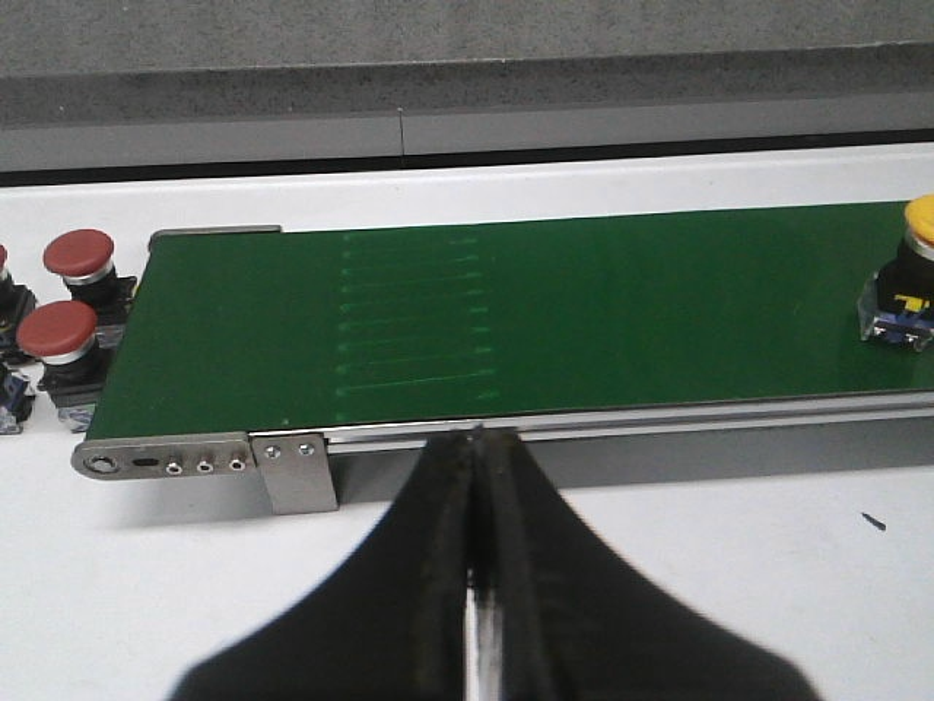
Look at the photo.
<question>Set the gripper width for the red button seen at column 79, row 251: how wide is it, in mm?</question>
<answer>Something like 37 mm.</answer>
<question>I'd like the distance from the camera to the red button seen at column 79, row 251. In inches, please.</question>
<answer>Around 16.4 in.</answer>
